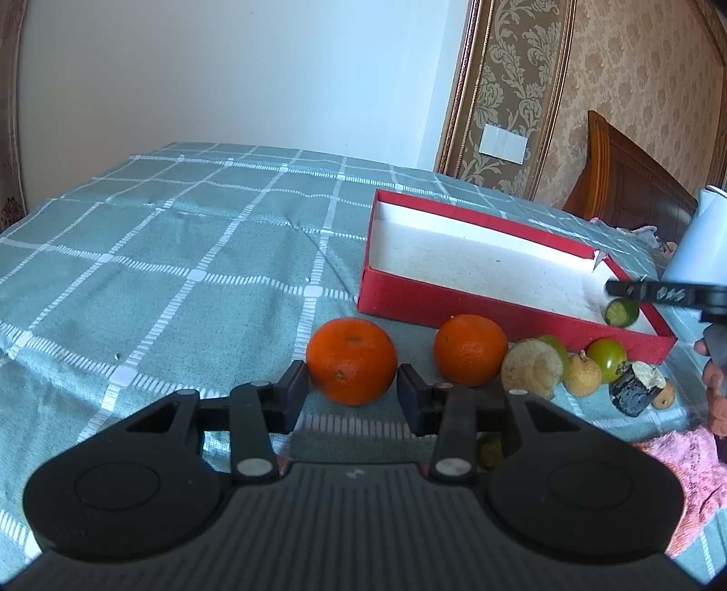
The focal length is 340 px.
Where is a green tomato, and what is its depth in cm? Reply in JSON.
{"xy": [607, 360], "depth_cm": 18.7}
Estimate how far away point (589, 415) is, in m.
0.171
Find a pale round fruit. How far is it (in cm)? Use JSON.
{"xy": [532, 367], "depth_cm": 15.2}
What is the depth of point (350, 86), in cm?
76.5
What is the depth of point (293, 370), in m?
0.135
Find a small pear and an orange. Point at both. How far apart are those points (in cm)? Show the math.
Small pear: pixel (582, 374), depth ≈ 17.7 cm
Orange: pixel (351, 360), depth ≈ 14.0 cm
Difference in the image plane ≈ 15.0 cm
Depth difference = 17.7 − 14.0 = 3.7 cm
Distance = √(difference in the image plane² + depth difference²) = √(15.0² + 3.7²) = 15.4 cm
